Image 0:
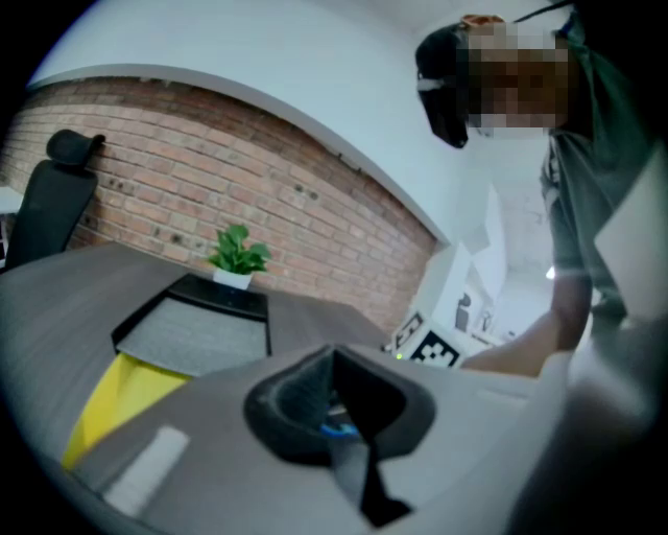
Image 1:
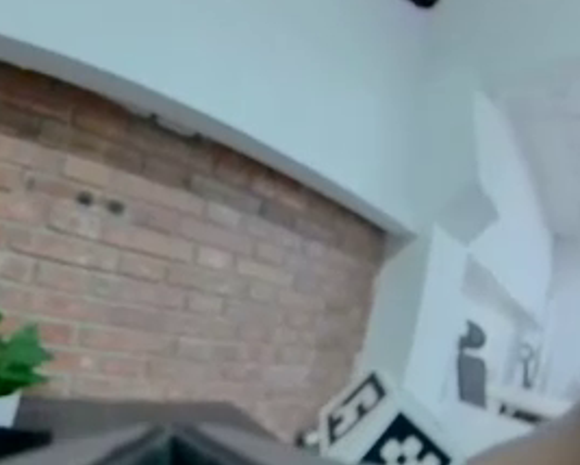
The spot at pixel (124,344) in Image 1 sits 63.0 centimeters from the camera.
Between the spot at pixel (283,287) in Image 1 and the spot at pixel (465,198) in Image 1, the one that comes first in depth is the spot at pixel (283,287) in Image 1.
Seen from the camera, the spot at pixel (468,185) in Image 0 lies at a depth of 98.3 centimeters.
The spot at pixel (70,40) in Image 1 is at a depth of 44.6 centimeters.
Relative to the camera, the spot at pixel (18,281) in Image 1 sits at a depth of 47.2 centimeters.
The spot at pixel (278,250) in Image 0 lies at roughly 61.7 centimeters from the camera.
